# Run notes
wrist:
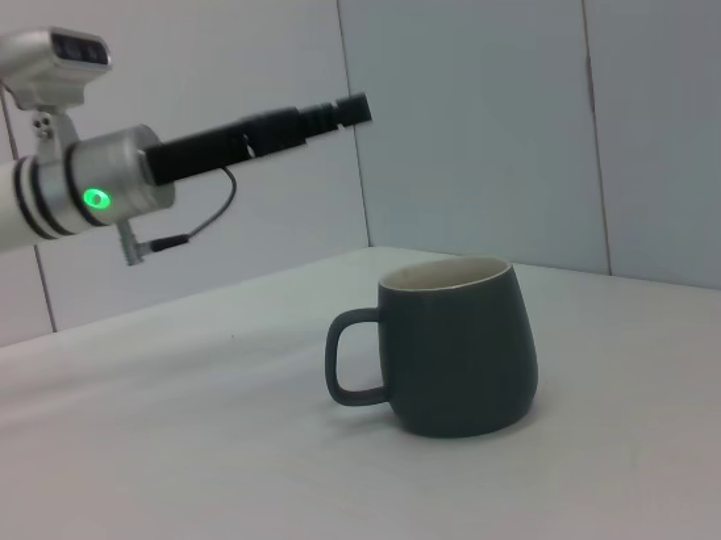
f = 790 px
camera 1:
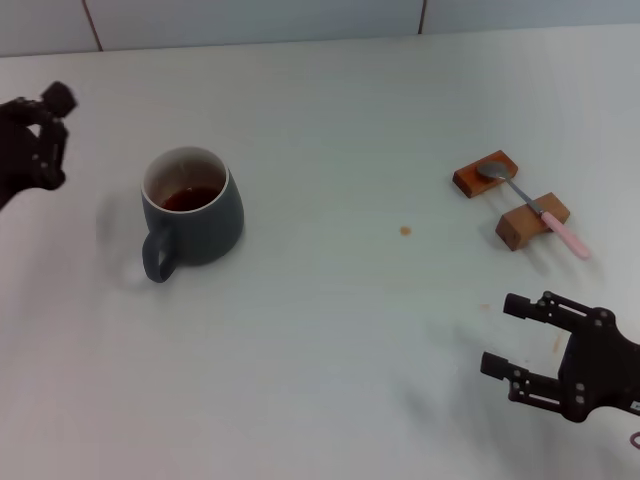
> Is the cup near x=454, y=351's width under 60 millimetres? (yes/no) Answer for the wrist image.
No.
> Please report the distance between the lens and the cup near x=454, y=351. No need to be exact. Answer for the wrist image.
It's roughly 459 millimetres from the lens.
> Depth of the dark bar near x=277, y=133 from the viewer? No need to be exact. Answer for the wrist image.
It's 527 millimetres away.
